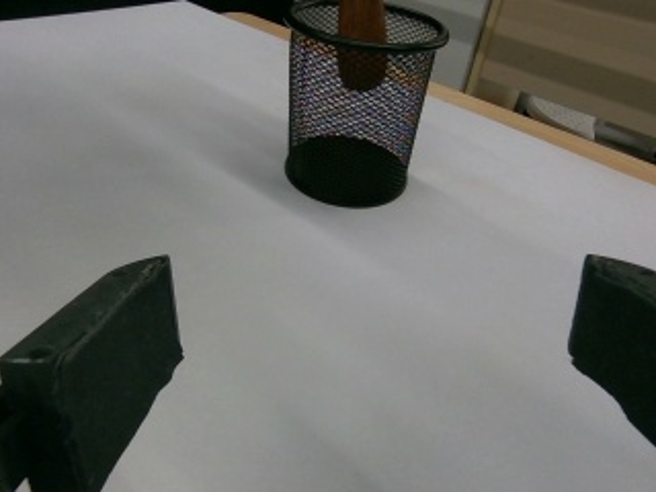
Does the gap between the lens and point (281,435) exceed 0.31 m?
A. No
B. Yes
A.
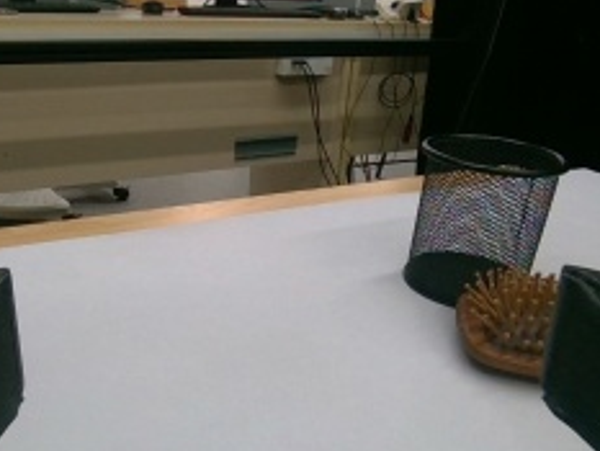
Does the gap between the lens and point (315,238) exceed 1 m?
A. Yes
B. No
B.
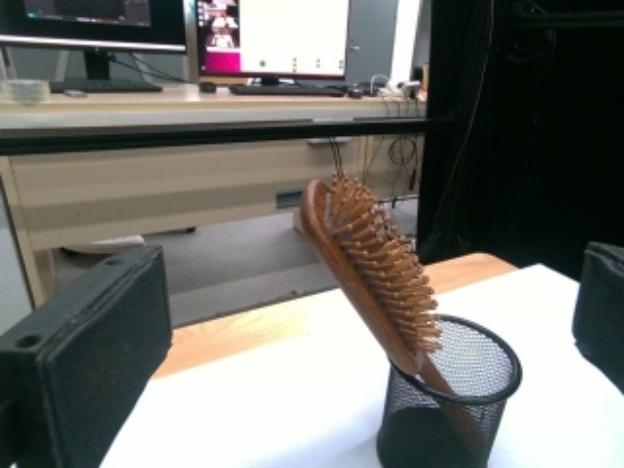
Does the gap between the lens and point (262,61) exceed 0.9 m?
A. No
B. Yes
B.
